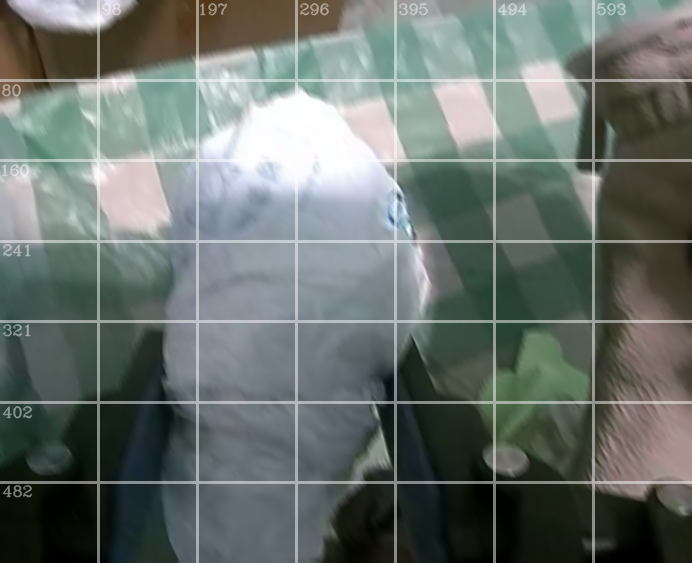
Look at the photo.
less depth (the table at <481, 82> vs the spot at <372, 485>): the spot at <372, 485>
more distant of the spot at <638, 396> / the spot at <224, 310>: the spot at <638, 396>
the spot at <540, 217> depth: 29.8 cm
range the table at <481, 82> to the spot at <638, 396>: 22.4 cm
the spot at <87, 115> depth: 24.1 cm
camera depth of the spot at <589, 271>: 29.6 cm
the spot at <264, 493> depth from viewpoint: 9.5 cm
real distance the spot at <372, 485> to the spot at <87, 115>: 19.8 cm
